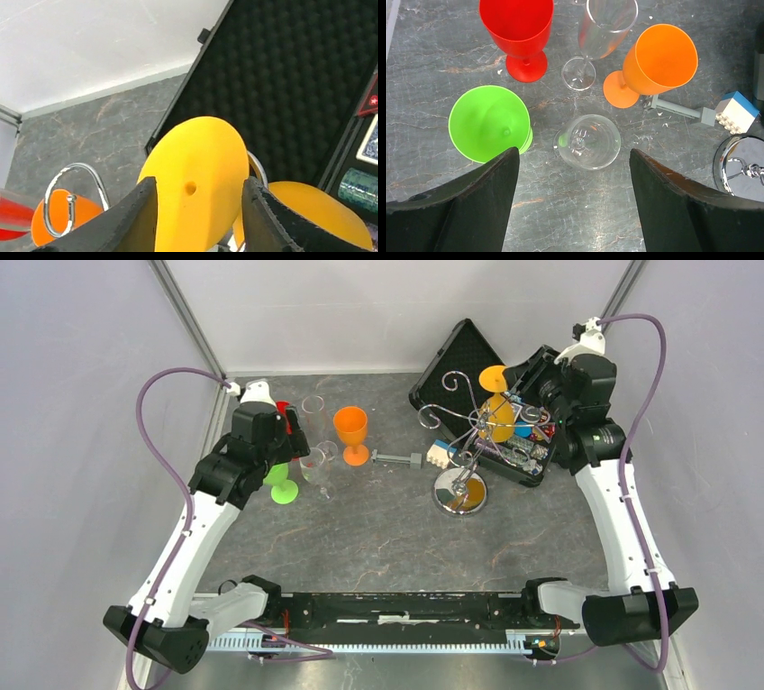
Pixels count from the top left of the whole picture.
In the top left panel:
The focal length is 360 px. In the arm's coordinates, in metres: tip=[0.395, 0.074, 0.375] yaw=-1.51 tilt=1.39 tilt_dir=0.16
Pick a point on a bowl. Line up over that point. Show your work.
Bowl: pixel (322, 208)
Going straight down, the gripper lands at: (218, 195)
Gap right in the image ≈ 0.028 m
Gap up in the image ≈ 0.016 m (measured parallel to the ground, though from here the point appears below the landing spot)
Image right, in the arm's axes = (cos(yaw), sin(yaw)) = (cos(-1.51), sin(-1.51)) = (0.061, -0.998)
Image up, in the arm's axes = (-sin(yaw), cos(yaw)) = (0.998, 0.061)
Move = gap right · image right + gap up · image up = 0.028 · (0.061, -0.998) + 0.016 · (0.998, 0.061) = (0.018, -0.027) m
Goal = tip + move = (0.395, 0.074) + (0.018, -0.027) = (0.413, 0.047) m
Distance to move = √(0.018² + (-0.027)²) = 0.032 m
Lined up already (within 0.02 m)? 0.032 ≥ 0.02, so no
